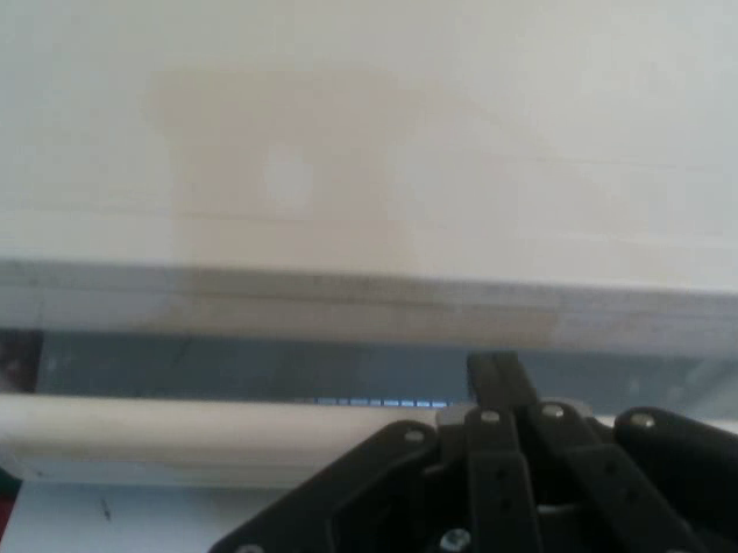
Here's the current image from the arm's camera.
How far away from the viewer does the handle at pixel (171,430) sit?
Roughly 23 centimeters from the viewpoint.
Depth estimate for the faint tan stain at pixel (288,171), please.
Looks like 26 centimeters.
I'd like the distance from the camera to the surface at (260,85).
The surface at (260,85) sits about 28 centimeters away.
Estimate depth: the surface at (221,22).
Around 30 centimeters.
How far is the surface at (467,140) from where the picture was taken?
It's 28 centimeters away.
